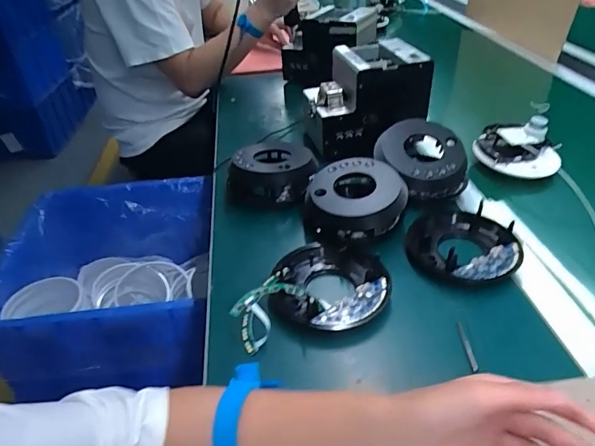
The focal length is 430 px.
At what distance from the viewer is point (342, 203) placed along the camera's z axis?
53.9 centimetres

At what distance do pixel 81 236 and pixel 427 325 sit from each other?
0.84 m

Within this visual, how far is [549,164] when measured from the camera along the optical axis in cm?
65.4

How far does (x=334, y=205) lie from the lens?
0.54 metres

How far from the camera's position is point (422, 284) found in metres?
0.50

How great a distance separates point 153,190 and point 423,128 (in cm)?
62.5

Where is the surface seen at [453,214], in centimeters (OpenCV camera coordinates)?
(20.5, -1.2, 56.9)

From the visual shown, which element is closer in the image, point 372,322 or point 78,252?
point 372,322

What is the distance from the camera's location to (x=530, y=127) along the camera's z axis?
66.4 centimetres

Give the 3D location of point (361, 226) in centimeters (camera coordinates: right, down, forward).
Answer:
(7.7, 0.5, 52.3)

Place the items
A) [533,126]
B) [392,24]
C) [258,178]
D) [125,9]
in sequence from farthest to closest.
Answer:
1. [392,24]
2. [125,9]
3. [533,126]
4. [258,178]

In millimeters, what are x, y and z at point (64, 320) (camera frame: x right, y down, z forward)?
(-370, 156, 690)

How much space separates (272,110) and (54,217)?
549 mm

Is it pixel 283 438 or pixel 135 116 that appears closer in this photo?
pixel 283 438

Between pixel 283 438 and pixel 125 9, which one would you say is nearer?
pixel 283 438

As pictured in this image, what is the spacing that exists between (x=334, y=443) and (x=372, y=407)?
38 mm

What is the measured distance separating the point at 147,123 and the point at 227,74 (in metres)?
0.25

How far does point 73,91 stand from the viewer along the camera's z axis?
218.1 centimetres

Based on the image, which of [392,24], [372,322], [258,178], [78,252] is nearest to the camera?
[372,322]

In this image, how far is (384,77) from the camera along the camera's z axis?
0.65m

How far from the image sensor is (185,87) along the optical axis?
99.8 cm

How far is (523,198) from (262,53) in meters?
0.74

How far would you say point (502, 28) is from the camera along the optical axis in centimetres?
144.8
